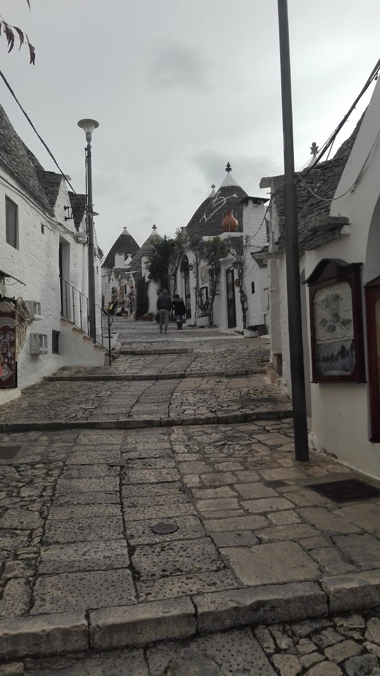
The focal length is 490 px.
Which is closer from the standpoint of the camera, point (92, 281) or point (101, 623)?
point (101, 623)

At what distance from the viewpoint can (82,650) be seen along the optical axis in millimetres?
2463

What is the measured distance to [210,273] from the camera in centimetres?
2208

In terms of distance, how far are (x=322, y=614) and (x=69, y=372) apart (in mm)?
9194

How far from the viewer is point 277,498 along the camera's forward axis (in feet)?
14.0

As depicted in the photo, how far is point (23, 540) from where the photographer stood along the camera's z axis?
138 inches

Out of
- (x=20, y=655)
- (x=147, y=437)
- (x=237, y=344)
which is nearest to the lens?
(x=20, y=655)

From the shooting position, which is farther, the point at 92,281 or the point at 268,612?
the point at 92,281

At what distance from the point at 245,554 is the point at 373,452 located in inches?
83.5

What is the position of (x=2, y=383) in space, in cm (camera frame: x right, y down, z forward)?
(-308, 74, 806)

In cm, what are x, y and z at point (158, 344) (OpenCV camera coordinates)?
(-98, 21, 1541)

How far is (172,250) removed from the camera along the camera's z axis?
90.3ft

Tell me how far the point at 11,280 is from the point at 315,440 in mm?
5981

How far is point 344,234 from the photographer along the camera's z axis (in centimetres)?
511

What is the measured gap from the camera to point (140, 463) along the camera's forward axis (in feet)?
17.6

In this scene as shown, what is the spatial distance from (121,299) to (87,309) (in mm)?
24546

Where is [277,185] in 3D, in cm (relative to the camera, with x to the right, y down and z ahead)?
(171, -297, 957)

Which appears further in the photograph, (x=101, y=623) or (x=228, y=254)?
(x=228, y=254)

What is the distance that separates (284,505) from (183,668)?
1.97 metres

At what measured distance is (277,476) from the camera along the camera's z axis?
4.87 meters

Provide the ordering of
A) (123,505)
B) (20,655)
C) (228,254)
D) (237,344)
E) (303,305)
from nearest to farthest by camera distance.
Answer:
(20,655), (123,505), (303,305), (237,344), (228,254)

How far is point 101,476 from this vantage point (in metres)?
4.92

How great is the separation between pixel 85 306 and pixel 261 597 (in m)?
13.3
